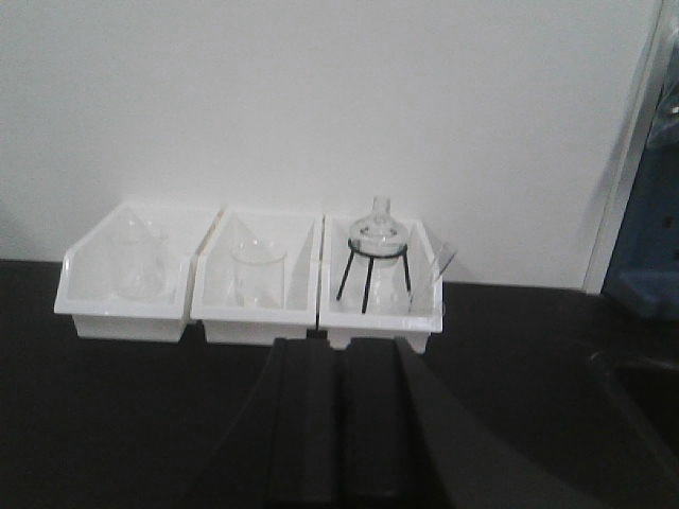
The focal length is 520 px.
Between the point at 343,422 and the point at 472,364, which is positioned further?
the point at 472,364

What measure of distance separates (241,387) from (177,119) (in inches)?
15.79

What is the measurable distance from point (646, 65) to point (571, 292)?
361 mm

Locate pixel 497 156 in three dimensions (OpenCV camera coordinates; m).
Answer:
(0.239, -0.122, 0.793)

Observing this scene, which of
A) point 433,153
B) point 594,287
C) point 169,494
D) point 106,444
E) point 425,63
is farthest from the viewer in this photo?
point 594,287

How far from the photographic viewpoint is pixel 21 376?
605 mm

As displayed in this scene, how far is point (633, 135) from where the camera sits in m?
0.77

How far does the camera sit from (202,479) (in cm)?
7.2

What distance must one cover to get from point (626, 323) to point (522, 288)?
0.16m

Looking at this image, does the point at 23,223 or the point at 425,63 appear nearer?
the point at 425,63

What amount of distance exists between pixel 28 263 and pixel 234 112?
42.2 cm

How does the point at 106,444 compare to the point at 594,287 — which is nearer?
the point at 106,444

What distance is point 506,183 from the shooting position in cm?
81.2

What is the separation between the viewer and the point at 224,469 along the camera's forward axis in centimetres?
7.5

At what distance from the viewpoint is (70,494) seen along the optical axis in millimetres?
470

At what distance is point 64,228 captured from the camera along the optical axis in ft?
2.76

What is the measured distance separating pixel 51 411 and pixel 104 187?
0.37 meters

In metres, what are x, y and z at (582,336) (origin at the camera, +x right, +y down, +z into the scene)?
(0.349, 0.142, 0.753)

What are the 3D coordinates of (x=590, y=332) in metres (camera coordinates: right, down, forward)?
(0.365, 0.138, 0.766)

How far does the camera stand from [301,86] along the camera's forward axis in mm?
750

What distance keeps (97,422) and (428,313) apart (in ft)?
1.29

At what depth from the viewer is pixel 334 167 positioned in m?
0.80

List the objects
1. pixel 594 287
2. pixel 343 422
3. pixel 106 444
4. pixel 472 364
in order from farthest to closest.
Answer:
pixel 594 287 → pixel 472 364 → pixel 106 444 → pixel 343 422
